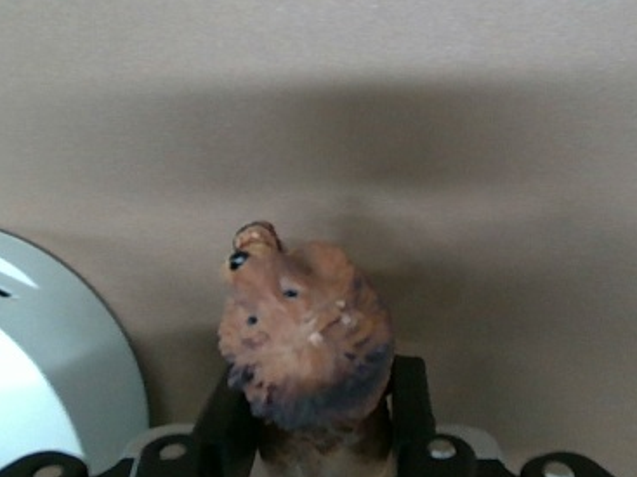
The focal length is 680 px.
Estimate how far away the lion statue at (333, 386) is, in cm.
13.1
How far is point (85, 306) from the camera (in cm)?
18.2
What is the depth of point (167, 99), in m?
0.18
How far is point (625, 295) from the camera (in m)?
0.18
